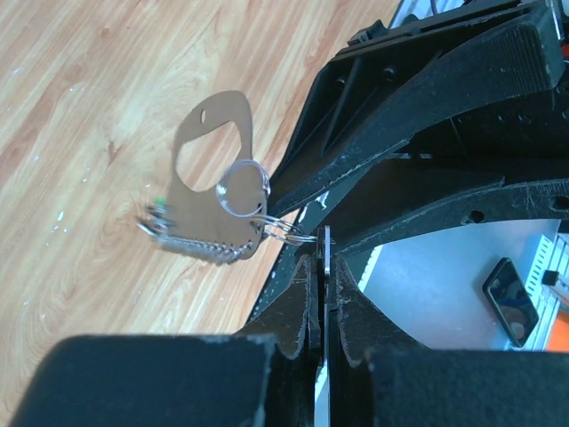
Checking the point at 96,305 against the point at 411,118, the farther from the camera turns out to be the point at 96,305.
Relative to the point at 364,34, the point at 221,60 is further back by 25.7 centimetres.
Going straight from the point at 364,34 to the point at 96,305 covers 34.7 centimetres.
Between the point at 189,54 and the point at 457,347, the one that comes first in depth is the point at 189,54.
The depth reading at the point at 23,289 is 36.2 centimetres.
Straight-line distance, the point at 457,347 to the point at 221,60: 53.6 centimetres.
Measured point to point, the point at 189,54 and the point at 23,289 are 27.2 centimetres apart.
